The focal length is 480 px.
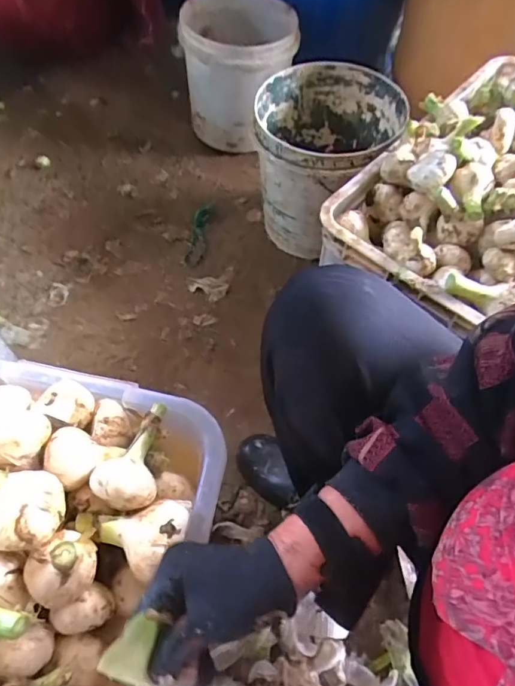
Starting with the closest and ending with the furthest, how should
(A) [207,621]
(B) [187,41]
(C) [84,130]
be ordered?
(A) [207,621]
(B) [187,41]
(C) [84,130]

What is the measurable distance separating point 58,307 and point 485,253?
0.75 m

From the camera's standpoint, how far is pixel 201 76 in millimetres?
1069

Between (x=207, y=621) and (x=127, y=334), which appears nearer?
(x=207, y=621)

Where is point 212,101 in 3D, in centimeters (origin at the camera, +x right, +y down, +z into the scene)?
(-10.1, -53.5, 109.9)

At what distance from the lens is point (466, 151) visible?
24.43 inches

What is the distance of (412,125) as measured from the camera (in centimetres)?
68.0

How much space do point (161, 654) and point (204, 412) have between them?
0.744 ft

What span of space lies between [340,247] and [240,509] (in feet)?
1.35

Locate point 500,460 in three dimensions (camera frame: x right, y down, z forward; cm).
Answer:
(16.4, 8.0, 31.6)

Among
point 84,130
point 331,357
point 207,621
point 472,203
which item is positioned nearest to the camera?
point 207,621

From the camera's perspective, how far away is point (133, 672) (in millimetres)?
274

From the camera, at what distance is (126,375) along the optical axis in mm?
842

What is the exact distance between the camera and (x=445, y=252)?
2.004ft

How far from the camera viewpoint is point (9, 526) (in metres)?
0.35

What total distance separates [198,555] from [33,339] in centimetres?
71.7

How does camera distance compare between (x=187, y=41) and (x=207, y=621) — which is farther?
(x=187, y=41)

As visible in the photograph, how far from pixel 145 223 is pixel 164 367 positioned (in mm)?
364

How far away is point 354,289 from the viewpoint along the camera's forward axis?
36.9cm

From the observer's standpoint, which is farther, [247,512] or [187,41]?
[187,41]

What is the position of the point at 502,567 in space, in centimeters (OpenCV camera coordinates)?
(12.8, 11.7, 23.9)

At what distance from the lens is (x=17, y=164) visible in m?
1.17

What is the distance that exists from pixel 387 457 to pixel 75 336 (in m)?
0.72
